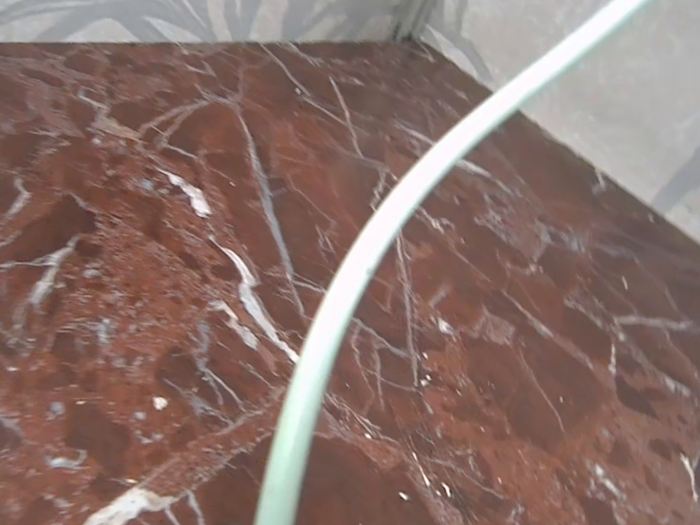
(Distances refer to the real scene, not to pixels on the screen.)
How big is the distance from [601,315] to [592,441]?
0.122m

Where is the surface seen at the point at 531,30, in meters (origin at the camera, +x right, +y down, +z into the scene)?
(0.211, -0.268, 0.723)

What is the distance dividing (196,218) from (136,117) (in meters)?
0.119

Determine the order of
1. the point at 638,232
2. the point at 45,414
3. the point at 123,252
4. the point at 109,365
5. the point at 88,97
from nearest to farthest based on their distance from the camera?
the point at 45,414 < the point at 109,365 < the point at 123,252 < the point at 88,97 < the point at 638,232

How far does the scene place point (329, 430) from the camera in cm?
28.9

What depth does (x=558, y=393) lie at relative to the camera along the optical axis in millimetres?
379

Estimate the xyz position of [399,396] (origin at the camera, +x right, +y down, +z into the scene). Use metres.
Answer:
(0.023, 0.070, 0.324)

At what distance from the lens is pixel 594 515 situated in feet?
1.060

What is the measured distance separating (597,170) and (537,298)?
27.7 cm

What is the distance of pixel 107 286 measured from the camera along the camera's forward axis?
0.956 feet

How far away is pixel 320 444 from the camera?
0.924ft

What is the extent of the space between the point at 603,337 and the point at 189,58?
16.30 inches

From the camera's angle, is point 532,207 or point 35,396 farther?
point 532,207

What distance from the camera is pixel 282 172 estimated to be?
0.434 meters

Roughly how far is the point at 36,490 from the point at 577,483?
0.277m

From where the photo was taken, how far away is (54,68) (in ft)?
1.368

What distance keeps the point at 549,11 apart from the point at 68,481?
701mm

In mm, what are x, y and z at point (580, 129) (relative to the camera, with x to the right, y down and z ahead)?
(257, -148, 708)

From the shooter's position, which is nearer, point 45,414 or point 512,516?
point 45,414

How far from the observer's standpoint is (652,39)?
642 mm

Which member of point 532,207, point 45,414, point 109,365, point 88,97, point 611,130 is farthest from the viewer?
point 611,130

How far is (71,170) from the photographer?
1.124 feet
